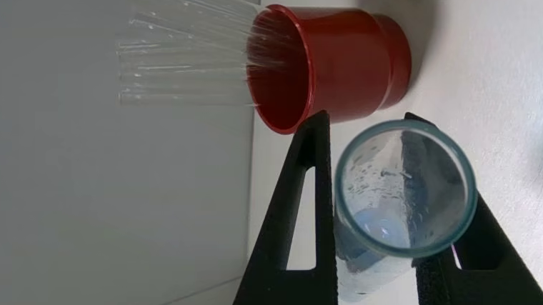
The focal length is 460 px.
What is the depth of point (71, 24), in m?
0.381
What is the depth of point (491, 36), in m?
0.268
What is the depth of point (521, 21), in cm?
25.1
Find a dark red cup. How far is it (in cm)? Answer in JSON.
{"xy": [336, 50], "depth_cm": 27.6}
